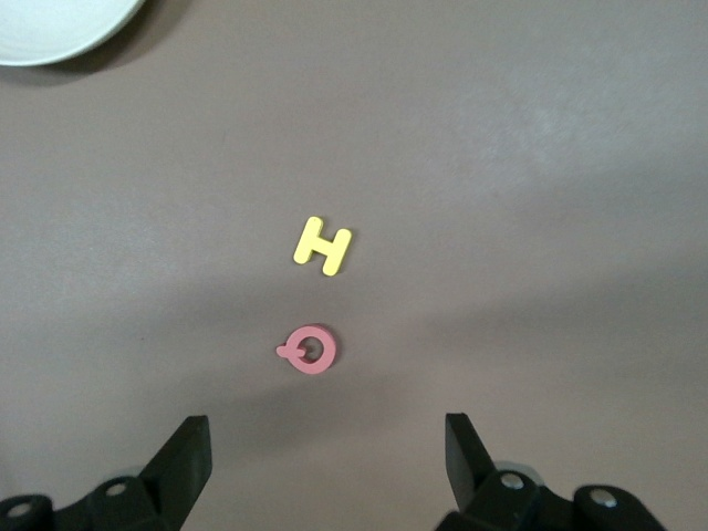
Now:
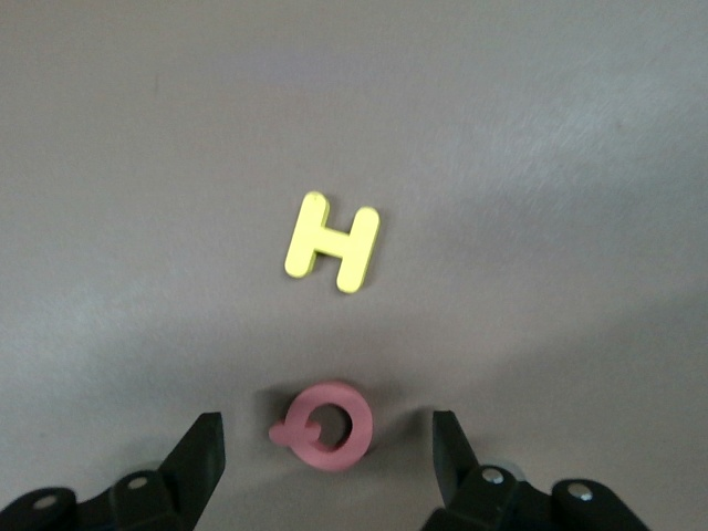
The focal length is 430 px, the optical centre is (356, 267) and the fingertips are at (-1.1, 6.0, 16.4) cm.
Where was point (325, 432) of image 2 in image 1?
[308, 352]
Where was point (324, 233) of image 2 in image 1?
[318, 240]
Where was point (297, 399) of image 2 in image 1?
[293, 332]
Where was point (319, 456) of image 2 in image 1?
[304, 365]
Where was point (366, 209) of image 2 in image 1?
[344, 229]
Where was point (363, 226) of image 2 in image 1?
[341, 238]
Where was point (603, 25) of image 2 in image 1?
[495, 134]
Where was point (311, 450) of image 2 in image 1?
[300, 362]
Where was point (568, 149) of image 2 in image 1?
[465, 205]
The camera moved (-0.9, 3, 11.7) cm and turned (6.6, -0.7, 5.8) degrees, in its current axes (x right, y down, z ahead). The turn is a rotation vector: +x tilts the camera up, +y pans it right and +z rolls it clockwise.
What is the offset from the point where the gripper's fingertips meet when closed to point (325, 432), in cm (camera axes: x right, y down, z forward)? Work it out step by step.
In image 1: (308, 352)
Lens distortion: small
Without the rotation = (308, 352) rotated by (-6.6, 0.7, -5.8) degrees = (324, 409)
Disparity in y = 409 - 432 = -23 px
Pixels from centre = 409 - 267 = 142 px
Depth = (focal length * move down - pixels from centre * move ahead) / disparity = (430 * 3 - 142 * 11.7) / (-23) = (1290 - 1661.4) / (-23) = -371.4 / (-23) = 16.1 cm
Right of the camera = (x - centre x) * depth / focal length = (325 - 356) * 16.1 / 430 = -1.2 cm
Down from the camera = (y - centre y) * depth / focal length = (432 - 267) * 16.1 / 430 = 6.2 cm
Offset = (right, down, depth) - fingertips = (-1.2, 6.2, 16.1) - (-1.1, 6.0, 16.4) = (-0.1, 0.2, -0.3) cm
Between the fingers? yes
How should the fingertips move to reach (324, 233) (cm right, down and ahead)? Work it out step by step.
In image 1: (318, 240)
Lens distortion: small
Without the rotation = (318, 240) rotated by (-6.6, 0.7, -5.8) degrees = (323, 293)
Disparity in y = 293 - 233 = 60 px
Pixels from centre = 293 - 267 = 26 px
Depth = (focal length * move down - pixels from centre * move ahead) / disparity = (430 * 3 - 26 * 11.7) / 60 = (1290 - 304.2) / 60 = 985.8 / 60 = 16.4 cm
Right of the camera = (x - centre x) * depth / focal length = (324 - 356) * 16.4 / 430 = -1.2 cm
Down from the camera = (y - centre y) * depth / focal length = (233 - 267) * 16.4 / 430 = -1.3 cm
Offset = (right, down, depth) - fingertips = (-1.2, -1.3, 16.4) - (-1.1, 6.0, 16.4) = (-0.1, -7.3, 0.0) cm
Between the fingers? no
